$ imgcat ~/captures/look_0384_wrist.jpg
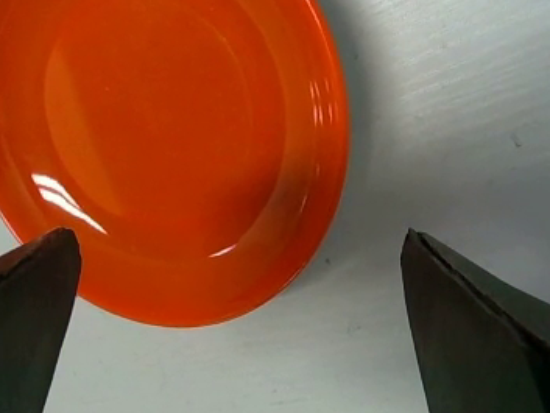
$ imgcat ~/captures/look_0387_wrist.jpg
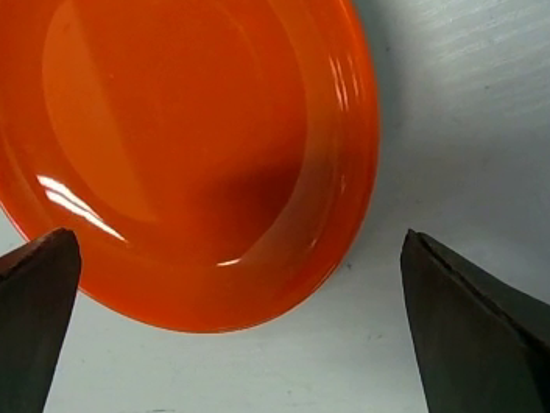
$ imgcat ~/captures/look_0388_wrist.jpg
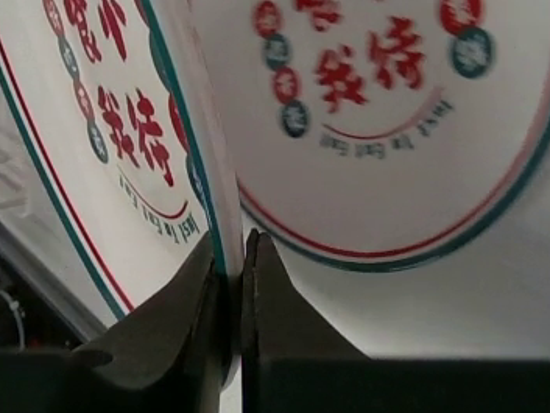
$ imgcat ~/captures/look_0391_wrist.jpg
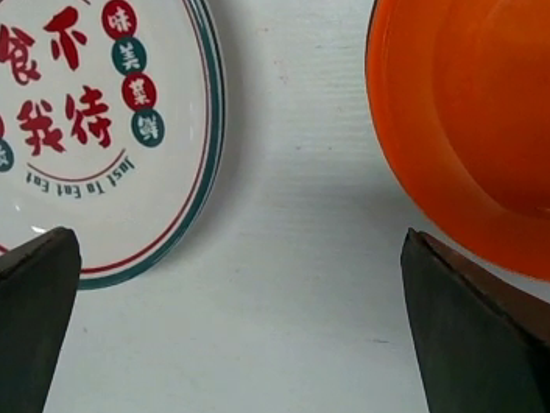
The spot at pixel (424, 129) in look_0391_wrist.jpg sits 229 mm from the camera.
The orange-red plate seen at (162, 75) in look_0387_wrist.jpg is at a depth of 192 mm.
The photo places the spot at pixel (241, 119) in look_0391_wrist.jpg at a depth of 271 mm.
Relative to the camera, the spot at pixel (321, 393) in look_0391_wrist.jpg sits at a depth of 306 mm.
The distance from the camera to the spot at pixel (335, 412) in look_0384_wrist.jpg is 240 mm.
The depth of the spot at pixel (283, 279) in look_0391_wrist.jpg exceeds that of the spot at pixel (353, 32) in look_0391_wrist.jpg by 51 mm.
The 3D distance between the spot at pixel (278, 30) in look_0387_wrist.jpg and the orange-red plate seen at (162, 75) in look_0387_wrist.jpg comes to 44 mm.
